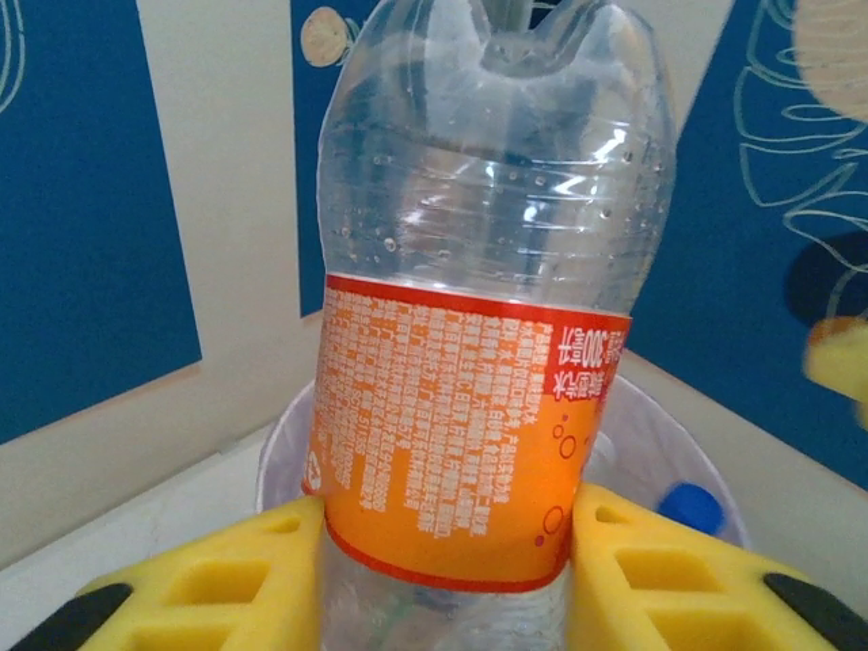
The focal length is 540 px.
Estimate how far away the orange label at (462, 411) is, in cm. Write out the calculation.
Physical size ~ 4.1 cm
Endpoints: (438, 586), (478, 298)
Size in pixels = sqrt((478 - 438)**2 + (586 - 298)**2) = 291 px
Distance = focal length * physical size / size in pixels = 540 * 4.1 / 291 = 7.6 cm
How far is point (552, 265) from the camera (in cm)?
7.9
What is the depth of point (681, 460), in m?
0.33
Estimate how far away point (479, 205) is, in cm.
7.9
